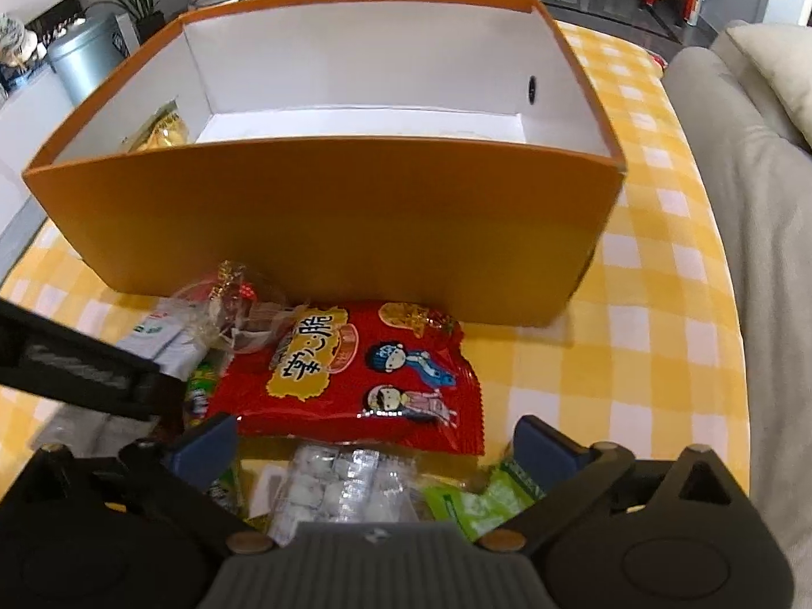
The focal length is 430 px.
the red bag end-to-end length:
11.2 cm
lens-to-orange box distance:
14.4 cm
